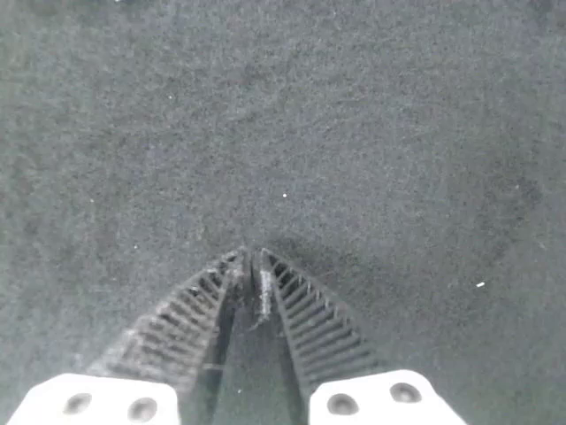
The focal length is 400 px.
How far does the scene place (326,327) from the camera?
9.5cm

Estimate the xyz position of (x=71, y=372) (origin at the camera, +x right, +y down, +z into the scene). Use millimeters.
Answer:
(-66, 53, 129)

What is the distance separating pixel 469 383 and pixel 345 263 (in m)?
0.060

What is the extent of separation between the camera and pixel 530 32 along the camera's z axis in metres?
0.150

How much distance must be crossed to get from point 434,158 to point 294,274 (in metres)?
0.069

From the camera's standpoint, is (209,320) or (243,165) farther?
(243,165)

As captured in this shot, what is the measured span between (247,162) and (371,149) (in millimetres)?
44

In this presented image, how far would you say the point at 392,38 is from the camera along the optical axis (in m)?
0.145

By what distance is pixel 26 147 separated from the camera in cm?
13.2

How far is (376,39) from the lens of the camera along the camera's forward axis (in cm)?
14.5

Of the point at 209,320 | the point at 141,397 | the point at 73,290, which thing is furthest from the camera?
the point at 73,290

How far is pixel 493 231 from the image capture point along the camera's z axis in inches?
5.67

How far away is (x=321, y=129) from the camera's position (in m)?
0.141

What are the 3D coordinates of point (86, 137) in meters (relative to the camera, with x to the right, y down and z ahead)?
(-0.064, -0.023, 0.134)

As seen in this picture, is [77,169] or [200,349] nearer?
[200,349]

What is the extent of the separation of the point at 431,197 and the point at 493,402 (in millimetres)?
74

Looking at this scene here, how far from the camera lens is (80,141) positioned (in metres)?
0.134

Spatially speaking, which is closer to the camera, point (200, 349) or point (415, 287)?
point (200, 349)

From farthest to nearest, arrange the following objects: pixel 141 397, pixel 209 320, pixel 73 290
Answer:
pixel 73 290
pixel 209 320
pixel 141 397

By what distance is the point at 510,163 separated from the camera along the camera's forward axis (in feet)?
0.480

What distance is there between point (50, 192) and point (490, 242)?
0.151m

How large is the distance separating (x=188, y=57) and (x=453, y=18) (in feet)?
0.318

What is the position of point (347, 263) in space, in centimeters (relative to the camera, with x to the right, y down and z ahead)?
(2.4, 2.0, 13.9)
